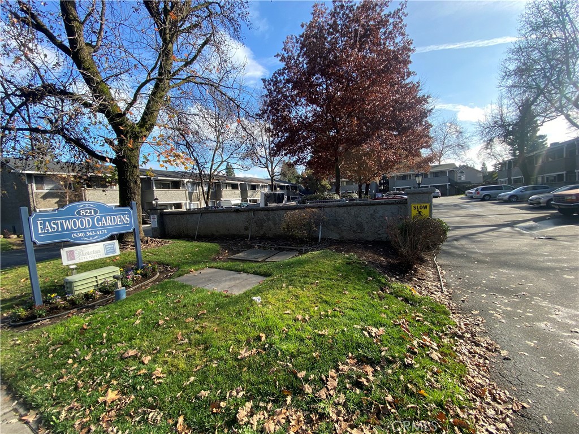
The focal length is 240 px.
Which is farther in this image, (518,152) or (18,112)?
(518,152)

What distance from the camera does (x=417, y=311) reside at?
3.72 m

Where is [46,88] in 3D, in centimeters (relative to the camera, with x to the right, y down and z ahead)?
(-596, -316, 582)

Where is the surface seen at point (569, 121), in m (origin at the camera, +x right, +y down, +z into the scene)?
(24.20, -8.25, 20.53)

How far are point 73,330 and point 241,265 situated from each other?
337 centimetres

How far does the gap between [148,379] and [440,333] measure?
3.56 meters

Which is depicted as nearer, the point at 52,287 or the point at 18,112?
the point at 52,287

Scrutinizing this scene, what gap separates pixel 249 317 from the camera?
3.39m

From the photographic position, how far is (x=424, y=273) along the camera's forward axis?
5551 millimetres

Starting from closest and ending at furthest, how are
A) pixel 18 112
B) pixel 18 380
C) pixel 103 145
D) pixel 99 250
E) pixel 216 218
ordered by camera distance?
1. pixel 18 380
2. pixel 99 250
3. pixel 18 112
4. pixel 103 145
5. pixel 216 218

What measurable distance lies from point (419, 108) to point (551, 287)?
49.5 feet

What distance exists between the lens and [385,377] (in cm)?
237

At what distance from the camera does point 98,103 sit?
5.78 metres

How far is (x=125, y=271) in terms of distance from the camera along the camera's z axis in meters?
6.05

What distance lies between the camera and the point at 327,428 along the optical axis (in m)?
1.92

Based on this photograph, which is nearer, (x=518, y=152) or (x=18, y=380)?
(x=18, y=380)

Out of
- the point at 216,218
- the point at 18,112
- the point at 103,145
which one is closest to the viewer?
the point at 18,112

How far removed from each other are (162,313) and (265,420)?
2.54m

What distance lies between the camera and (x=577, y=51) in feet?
56.4

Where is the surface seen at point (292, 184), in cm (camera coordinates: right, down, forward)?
(66, -848, 6188)

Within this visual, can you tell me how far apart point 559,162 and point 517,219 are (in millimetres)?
27130

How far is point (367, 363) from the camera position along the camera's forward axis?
2.56 m

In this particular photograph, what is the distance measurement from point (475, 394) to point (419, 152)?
68.3ft
